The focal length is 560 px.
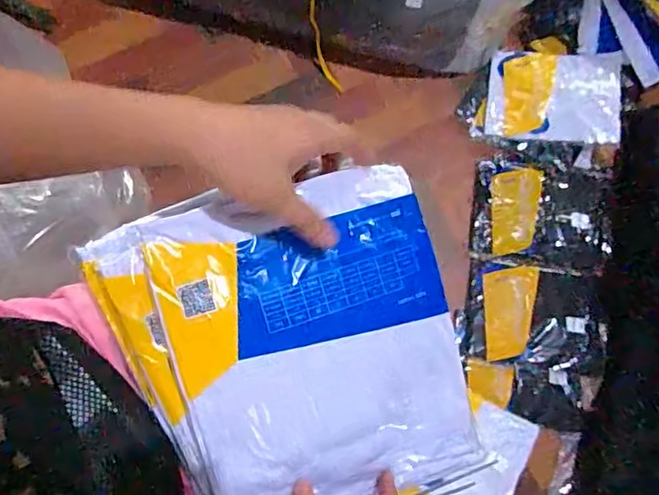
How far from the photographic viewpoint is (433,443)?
0.457m

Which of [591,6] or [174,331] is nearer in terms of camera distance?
[174,331]

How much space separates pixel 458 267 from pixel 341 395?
27.77 inches

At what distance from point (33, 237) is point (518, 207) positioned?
0.851 metres

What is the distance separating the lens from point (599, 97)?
1131 millimetres

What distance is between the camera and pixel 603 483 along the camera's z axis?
1.053 meters

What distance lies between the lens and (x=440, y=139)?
1.162 m

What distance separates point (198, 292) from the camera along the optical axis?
1.307 feet

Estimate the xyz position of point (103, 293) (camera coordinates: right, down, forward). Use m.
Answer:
(-0.166, 0.034, 0.402)

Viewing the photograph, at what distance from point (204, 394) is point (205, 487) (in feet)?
0.245

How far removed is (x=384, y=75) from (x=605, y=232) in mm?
549

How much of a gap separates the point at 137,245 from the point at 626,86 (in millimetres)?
1136

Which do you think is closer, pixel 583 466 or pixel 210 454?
pixel 210 454

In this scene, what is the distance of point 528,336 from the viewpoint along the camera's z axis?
1067 millimetres

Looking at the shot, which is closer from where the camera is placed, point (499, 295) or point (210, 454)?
point (210, 454)

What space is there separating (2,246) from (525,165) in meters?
0.957

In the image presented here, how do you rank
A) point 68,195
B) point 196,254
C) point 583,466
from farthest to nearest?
1. point 583,466
2. point 68,195
3. point 196,254

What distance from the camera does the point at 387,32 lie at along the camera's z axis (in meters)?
1.038

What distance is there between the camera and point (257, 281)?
0.410m

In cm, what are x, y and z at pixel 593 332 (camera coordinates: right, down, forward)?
(50.2, 16.1, 108.6)

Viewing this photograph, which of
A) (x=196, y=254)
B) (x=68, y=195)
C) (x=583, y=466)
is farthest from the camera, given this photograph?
(x=583, y=466)

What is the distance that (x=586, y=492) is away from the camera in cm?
104.9

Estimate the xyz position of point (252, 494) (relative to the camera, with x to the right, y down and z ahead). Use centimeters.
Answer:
(-5.8, 18.6, 42.0)
